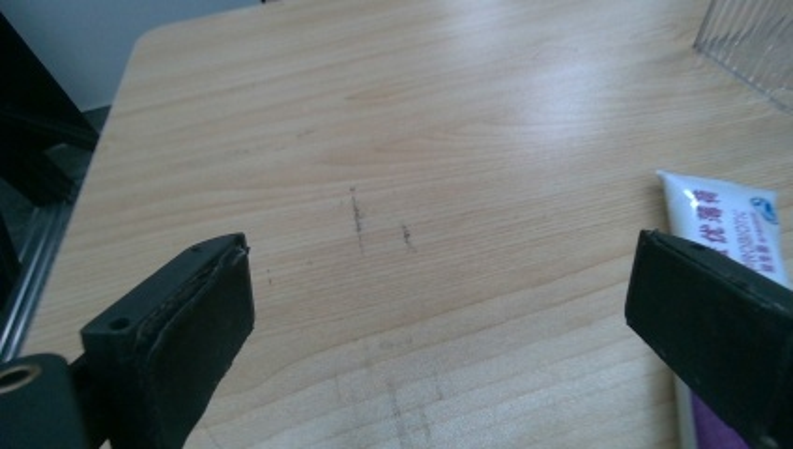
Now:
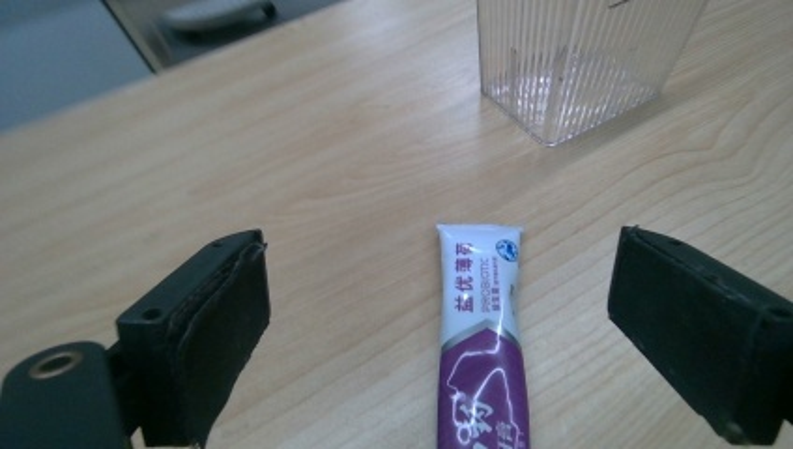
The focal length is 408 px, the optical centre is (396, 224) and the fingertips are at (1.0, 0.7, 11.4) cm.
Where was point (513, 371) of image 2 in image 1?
out of view
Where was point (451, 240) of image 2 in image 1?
[683, 186]
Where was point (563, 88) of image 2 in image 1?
out of view
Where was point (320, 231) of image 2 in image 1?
[499, 156]
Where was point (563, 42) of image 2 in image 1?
out of view
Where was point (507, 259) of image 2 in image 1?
[768, 219]
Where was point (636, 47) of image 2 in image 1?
out of view
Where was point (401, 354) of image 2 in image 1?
[607, 304]
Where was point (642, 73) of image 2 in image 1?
out of view
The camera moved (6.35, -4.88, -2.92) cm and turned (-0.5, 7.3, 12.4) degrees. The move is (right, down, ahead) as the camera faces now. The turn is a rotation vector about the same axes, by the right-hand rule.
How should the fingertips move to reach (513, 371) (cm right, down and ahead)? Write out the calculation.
Same point in image 1: out of view, so can't triangulate
Estimated depth ≈ 16.5 cm
Right of the camera = (x - centre x) * depth / focal length = (513 - 396) * 16.5 / 408 = 4.7 cm
Down from the camera = (y - centre y) * depth / focal length = (371 - 224) * 16.5 / 408 = 5.9 cm
From the fingertips = (right, down, depth) - fingertips = (4.7, 5.9, 16.5) - (1.0, 0.7, 11.4) = (3.7, 5.2, 5.1) cm
Between the fingers? no
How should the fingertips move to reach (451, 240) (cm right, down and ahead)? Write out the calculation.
Same point in image 1: (683, 186)
Lens distortion: small
Corrected for the turn = (683, 186) rotated by (0.5, -7.3, -12.4) degrees = (598, 134)
Parallax in x = 598 - 451 = 147 px
Pixels from centre = 598 - 396 = 202 px
Depth = (focal length * move right - pixels from centre * move ahead) / parallax = (408 * 6.35 - 202 * (-2.92)) / 147 = (2590.8 - (-589.84)) / 147 = 3180.64 / 147 = 21.6 cm
Right of the camera = (x - centre x) * depth / focal length = (451 - 396) * 21.6 / 408 = 2.9 cm
Down from the camera = (y - centre y) * depth / focal length = (240 - 224) * 21.6 / 408 = 0.8 cm
From the fingertips = (right, down, depth) - fingertips = (2.9, 0.8, 21.6) - (1.0, 0.7, 11.4) = (1.9, 0.1, 10.2) cm
Between the fingers? no
